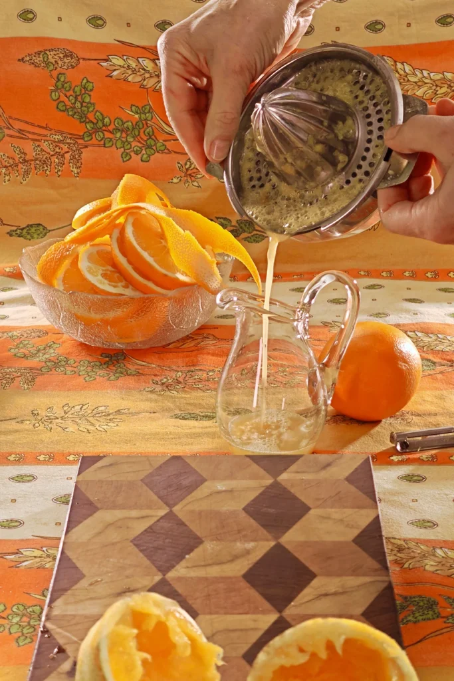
1. What's the depth to the glass pitcher?
856 mm
2. I'm trying to figure out how much farther back the glass bowl located at (x=121, y=308) is than pixel (x=122, y=462). Any idea?
215 mm
3. Which object lies further away from the lens, pixel (x=81, y=109) or the whole orange located at (x=376, y=372)?
pixel (x=81, y=109)
4. Estimate the distance between the camera and pixel (x=402, y=291).
1218 mm
5. distance camera pixel (x=173, y=350)
1077 mm
6. For the log: distance between the whole orange located at (x=376, y=372) and the glass bowl located at (x=121, y=308)?
244 mm
